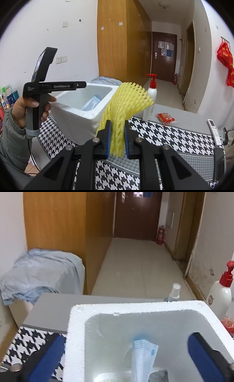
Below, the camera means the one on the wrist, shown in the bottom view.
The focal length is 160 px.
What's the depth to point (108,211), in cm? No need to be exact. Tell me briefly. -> The camera is 257 cm from point (108,211).
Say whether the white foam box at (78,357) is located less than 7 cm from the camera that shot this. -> Nope.
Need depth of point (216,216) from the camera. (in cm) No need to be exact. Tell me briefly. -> Somewhere near 135 cm.
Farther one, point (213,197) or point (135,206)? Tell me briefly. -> Point (135,206) lies farther out.
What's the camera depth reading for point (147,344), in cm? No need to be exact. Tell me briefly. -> Close to 20 cm.
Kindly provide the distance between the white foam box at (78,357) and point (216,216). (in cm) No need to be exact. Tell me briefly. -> My estimate is 183 cm.
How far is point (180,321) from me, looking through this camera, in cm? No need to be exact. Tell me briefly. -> Close to 19 cm.
